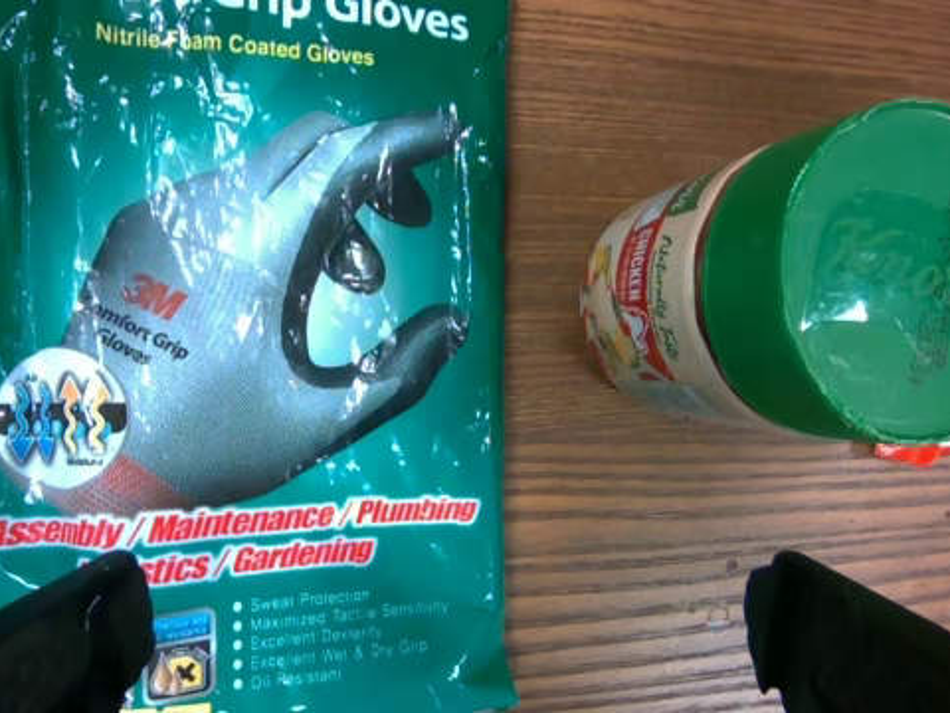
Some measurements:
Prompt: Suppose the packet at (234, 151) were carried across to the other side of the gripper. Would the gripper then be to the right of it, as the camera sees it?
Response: no

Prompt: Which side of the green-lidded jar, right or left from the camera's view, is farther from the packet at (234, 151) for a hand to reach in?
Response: right

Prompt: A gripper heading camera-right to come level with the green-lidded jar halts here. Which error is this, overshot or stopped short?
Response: stopped short

